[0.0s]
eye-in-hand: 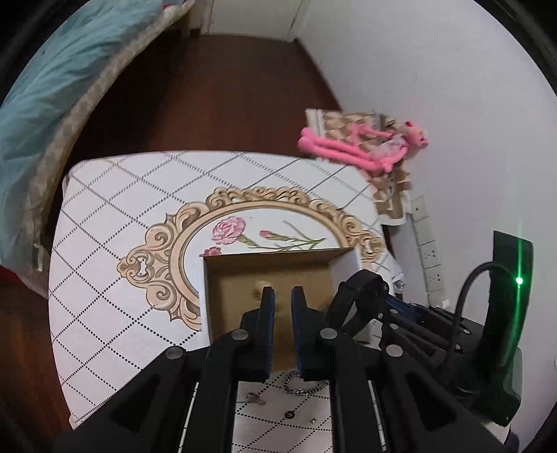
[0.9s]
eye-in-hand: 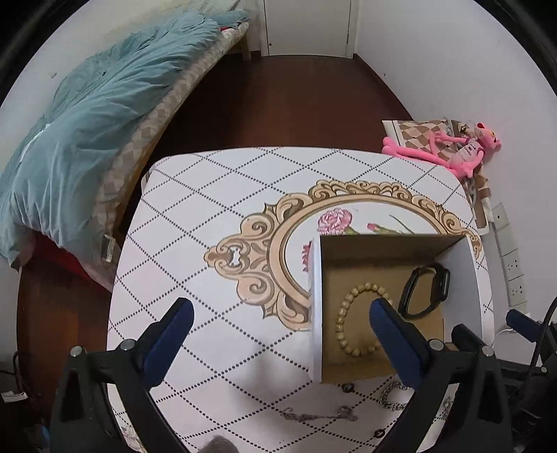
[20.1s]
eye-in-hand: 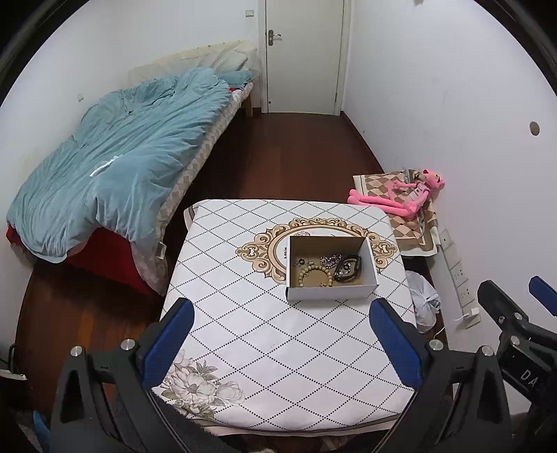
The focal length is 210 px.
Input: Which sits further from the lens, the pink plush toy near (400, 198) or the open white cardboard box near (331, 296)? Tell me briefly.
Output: Looks like the pink plush toy.
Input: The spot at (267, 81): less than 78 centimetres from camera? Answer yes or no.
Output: No.
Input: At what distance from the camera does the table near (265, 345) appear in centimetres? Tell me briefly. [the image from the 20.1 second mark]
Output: 37.7 centimetres from the camera.
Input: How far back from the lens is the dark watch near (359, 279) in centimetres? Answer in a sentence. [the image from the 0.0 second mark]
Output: It's about 18.1 centimetres away.
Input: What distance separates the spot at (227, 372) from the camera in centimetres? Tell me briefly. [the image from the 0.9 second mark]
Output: Somewhere near 19.1 centimetres.
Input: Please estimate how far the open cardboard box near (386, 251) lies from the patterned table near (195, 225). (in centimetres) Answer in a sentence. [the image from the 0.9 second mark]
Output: It comes to 23.4 centimetres.
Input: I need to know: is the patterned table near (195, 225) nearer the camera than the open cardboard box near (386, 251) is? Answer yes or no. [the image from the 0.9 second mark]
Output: No.
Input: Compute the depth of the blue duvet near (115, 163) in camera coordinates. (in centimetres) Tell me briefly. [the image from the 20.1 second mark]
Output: Roughly 48.0 centimetres.
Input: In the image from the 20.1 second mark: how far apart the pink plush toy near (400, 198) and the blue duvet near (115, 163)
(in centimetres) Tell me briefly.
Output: About 122.8 centimetres apart.
